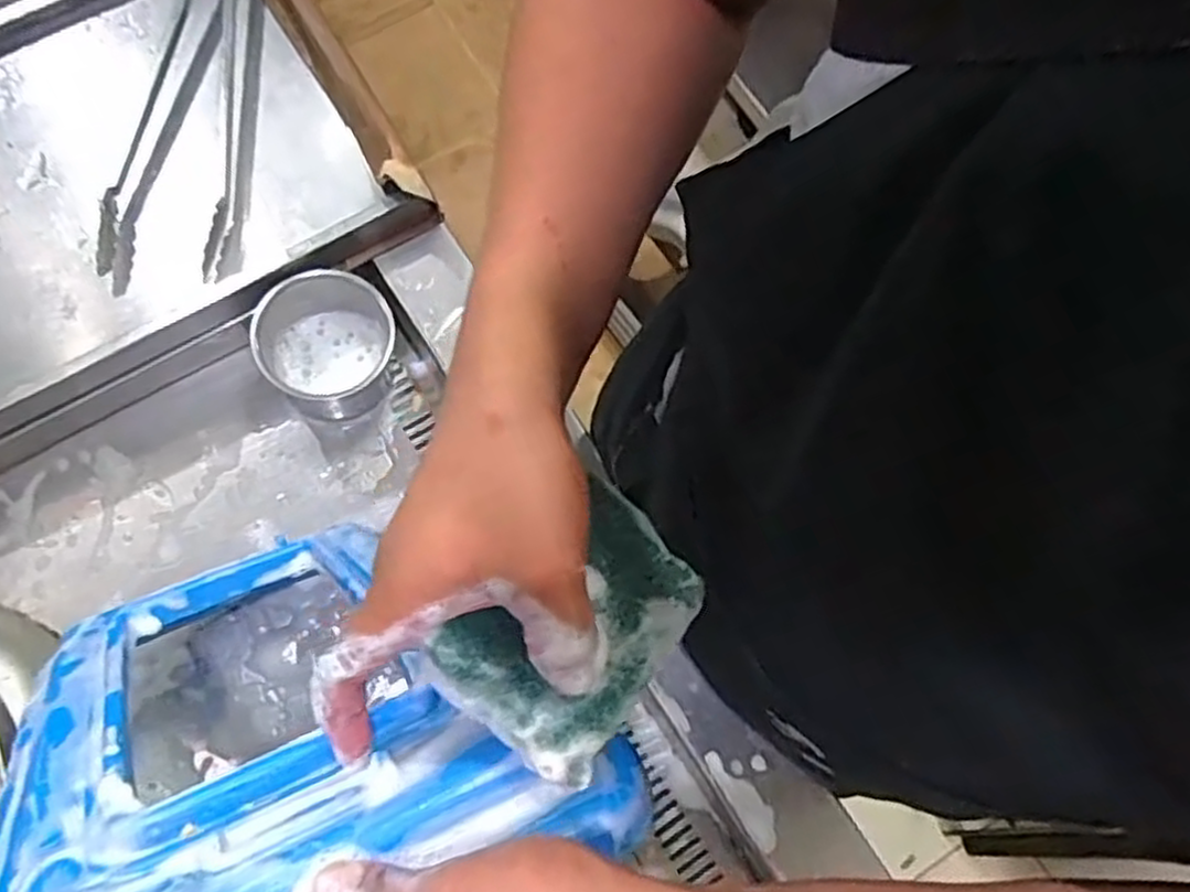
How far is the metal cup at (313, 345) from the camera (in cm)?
74.0
